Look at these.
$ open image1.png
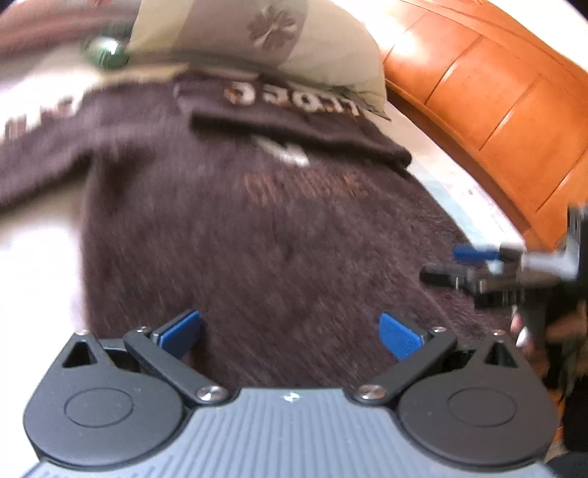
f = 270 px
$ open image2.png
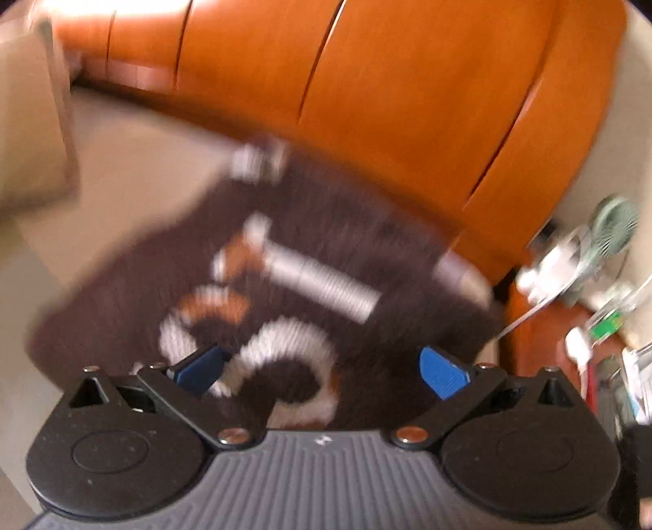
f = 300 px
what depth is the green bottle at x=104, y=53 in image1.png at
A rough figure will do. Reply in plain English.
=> From the lens, the green bottle at x=104, y=53 in image1.png is about 302 mm away.
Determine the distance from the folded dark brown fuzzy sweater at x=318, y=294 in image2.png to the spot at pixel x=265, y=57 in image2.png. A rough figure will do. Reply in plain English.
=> Going straight from the folded dark brown fuzzy sweater at x=318, y=294 in image2.png to the spot at pixel x=265, y=57 in image2.png covers 350 mm.
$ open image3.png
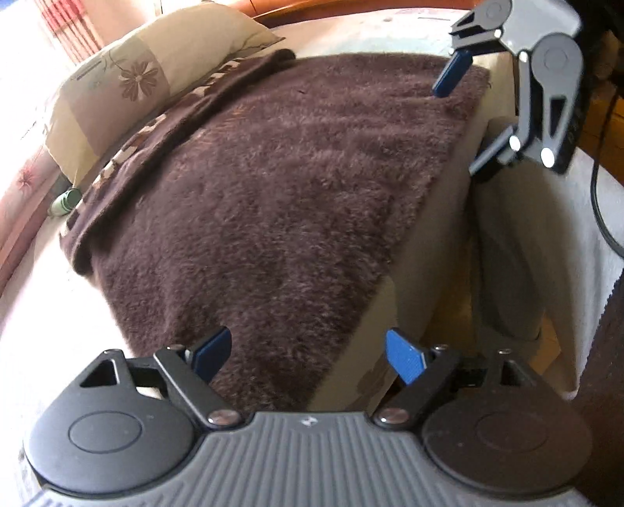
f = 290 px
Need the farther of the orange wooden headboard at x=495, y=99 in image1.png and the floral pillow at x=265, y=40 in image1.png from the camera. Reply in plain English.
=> Of the orange wooden headboard at x=495, y=99 in image1.png and the floral pillow at x=265, y=40 in image1.png, the more distant from the viewpoint is the orange wooden headboard.
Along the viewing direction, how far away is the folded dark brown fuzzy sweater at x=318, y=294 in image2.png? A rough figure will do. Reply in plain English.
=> The folded dark brown fuzzy sweater at x=318, y=294 in image2.png has a depth from the camera of 187 mm.
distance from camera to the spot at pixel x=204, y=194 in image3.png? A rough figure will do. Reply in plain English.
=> From the lens, the spot at pixel x=204, y=194 in image3.png is about 263 mm away.
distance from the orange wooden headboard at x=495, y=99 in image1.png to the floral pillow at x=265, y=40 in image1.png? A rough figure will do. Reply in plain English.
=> Going straight from the orange wooden headboard at x=495, y=99 in image1.png to the floral pillow at x=265, y=40 in image1.png covers 707 mm.
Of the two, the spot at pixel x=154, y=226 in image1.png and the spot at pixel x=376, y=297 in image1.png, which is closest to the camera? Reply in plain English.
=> Between the spot at pixel x=154, y=226 in image1.png and the spot at pixel x=376, y=297 in image1.png, the lens is nearest to the spot at pixel x=154, y=226 in image1.png.
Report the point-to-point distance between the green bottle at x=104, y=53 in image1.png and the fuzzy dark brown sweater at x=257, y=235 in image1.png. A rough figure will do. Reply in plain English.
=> Taking depth into account, the green bottle at x=104, y=53 in image1.png and the fuzzy dark brown sweater at x=257, y=235 in image1.png are 462 mm apart.
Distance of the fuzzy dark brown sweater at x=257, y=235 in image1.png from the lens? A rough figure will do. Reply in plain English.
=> The fuzzy dark brown sweater at x=257, y=235 in image1.png is at a depth of 206 mm.
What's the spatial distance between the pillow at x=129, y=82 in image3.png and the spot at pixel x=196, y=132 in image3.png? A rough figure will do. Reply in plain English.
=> Straight-line distance, the pillow at x=129, y=82 in image3.png to the spot at pixel x=196, y=132 in image3.png: 370 mm.
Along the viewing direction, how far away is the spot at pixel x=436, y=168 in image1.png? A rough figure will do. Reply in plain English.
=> The distance between the lens and the spot at pixel x=436, y=168 in image1.png is 585 mm.
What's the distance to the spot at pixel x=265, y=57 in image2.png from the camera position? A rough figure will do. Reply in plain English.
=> Seen from the camera, the spot at pixel x=265, y=57 in image2.png lies at a depth of 331 mm.
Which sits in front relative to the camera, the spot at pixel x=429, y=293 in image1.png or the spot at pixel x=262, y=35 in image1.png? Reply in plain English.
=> For the spot at pixel x=429, y=293 in image1.png versus the spot at pixel x=262, y=35 in image1.png, closer to the camera is the spot at pixel x=429, y=293 in image1.png.
